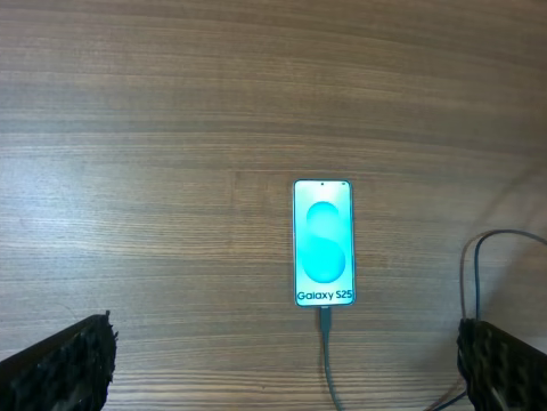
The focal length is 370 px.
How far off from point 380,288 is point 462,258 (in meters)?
0.116

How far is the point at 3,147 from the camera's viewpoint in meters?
0.411

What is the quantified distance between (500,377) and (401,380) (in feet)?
1.318

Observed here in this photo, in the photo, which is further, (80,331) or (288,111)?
(288,111)

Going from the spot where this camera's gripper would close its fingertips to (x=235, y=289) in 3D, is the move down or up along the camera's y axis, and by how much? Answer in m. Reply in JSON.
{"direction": "down", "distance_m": 0.060}

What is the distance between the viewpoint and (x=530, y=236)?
0.468 meters

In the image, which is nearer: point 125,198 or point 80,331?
point 80,331

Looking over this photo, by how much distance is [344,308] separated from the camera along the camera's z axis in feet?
1.410

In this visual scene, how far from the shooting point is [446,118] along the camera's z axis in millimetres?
474

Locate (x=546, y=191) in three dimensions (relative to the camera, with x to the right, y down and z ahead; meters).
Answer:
(0.371, -0.019, 0.478)

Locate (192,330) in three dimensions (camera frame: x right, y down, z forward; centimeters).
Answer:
(-8.9, 13.7, 40.9)

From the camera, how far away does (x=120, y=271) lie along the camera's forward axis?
408 millimetres

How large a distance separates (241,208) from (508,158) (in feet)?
1.191

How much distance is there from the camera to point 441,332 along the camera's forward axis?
0.439 m

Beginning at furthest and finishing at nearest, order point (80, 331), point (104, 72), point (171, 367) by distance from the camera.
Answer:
point (104, 72) > point (171, 367) > point (80, 331)

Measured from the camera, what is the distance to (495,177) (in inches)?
18.58

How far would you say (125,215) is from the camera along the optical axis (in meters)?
0.416

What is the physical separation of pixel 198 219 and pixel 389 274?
0.770 ft

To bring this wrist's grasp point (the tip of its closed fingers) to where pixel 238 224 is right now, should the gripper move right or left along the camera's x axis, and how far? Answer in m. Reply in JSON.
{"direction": "left", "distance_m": 0.044}

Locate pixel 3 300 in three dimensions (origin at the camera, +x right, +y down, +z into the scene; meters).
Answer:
(-0.277, 0.098, 0.392)

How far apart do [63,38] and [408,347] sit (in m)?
0.540

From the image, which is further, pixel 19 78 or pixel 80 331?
pixel 19 78

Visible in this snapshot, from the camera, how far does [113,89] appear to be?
0.431 m

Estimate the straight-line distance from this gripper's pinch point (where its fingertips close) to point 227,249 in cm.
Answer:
33.3

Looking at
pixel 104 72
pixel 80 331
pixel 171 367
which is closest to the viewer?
pixel 80 331

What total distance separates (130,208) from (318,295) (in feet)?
0.761

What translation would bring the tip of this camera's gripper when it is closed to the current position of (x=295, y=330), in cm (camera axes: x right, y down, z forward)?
(2.1, 10.9, 32.6)
